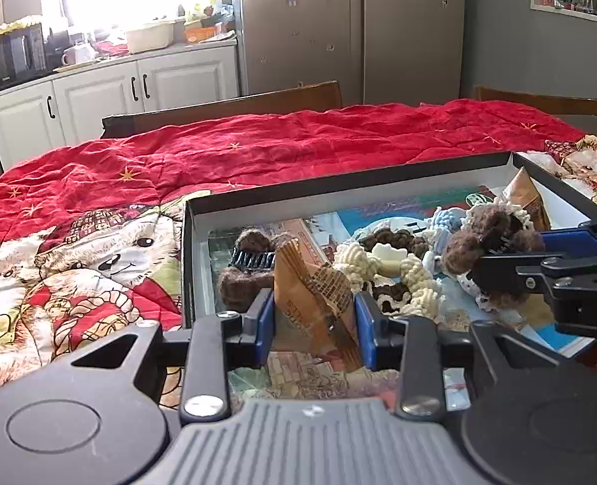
nearer the camera? the red teddy-bear quilt at (68, 251) or pixel (246, 333)
Answer in JSON.

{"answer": "pixel (246, 333)"}

Out of the cream crocheted scrunchie at (388, 266) and the shallow black-rimmed box at (343, 186), which one is the farther away? Answer in JSON.

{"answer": "shallow black-rimmed box"}

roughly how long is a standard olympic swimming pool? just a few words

about 50 metres

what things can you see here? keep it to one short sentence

a black gripper, a shallow box with fuzzy hair ties and brown paper-like packets, a red patterned cloth, chairs and white cabinets.

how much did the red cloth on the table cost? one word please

unknown

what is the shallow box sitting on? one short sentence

the box is on top of the red patterned cloth.

